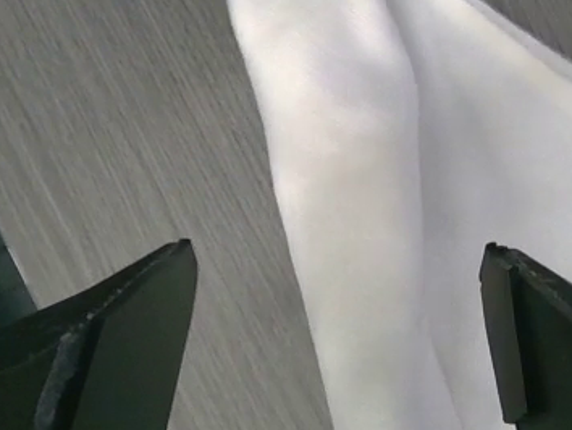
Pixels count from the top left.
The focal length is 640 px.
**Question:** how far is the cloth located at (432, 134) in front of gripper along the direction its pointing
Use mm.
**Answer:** 86 mm

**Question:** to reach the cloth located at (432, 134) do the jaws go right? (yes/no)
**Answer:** yes

